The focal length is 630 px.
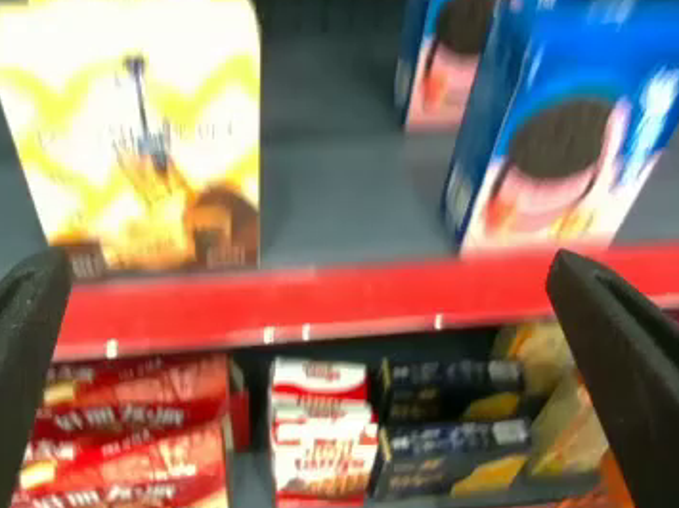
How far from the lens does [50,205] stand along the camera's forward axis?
294 mm

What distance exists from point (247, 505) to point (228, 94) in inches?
20.86

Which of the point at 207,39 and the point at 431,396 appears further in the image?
the point at 431,396

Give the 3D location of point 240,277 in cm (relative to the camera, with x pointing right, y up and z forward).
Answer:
(-5.8, -1.4, 35.2)

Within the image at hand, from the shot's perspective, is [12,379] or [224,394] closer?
[12,379]

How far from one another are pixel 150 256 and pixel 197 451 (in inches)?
12.95

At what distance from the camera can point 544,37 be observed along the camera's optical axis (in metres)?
0.295

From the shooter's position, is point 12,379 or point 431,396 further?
point 431,396

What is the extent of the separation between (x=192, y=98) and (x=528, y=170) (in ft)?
0.580

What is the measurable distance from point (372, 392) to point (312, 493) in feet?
0.423

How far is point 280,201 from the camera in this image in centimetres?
40.0

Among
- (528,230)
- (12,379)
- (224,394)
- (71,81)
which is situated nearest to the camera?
(12,379)

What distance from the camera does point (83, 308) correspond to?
33.5 cm

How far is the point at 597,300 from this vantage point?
0.112 meters

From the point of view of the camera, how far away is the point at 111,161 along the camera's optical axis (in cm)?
28.4

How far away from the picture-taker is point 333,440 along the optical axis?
0.593 m

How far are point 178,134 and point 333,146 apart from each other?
0.179m

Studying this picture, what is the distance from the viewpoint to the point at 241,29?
10.26 inches

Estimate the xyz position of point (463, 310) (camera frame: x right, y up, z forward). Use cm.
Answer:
(7.4, -3.5, 39.6)

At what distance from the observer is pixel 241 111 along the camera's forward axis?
0.284 m

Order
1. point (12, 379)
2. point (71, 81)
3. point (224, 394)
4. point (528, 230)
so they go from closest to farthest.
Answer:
1. point (12, 379)
2. point (71, 81)
3. point (528, 230)
4. point (224, 394)

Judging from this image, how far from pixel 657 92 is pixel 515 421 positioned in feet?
1.399

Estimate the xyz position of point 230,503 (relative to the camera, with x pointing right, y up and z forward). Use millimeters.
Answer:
(-117, -266, 647)
